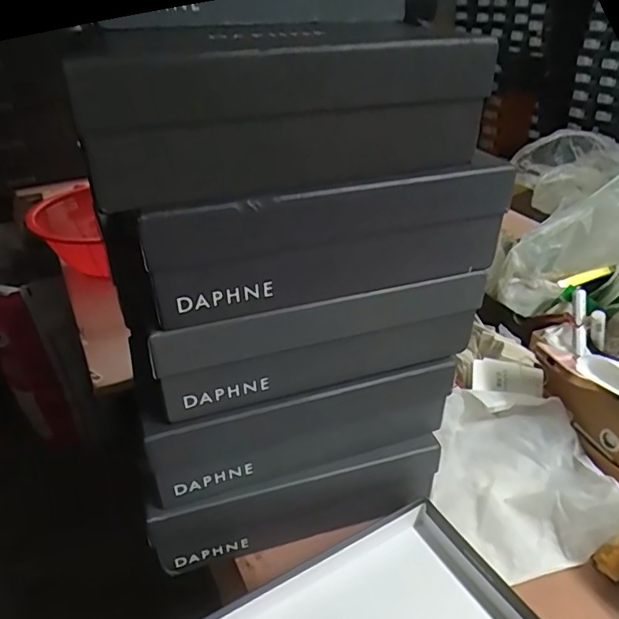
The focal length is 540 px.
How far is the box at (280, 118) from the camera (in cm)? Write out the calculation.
Opposite edges: (77, 126), (492, 86)
Real size ≈ 33.0 cm
Size in pixels = √((492 − 77)² + (126 − 86)²) = 417 px
Depth = focal length × real size / size in pixels = 540 × 33.0 / 417 = 42.7 cm
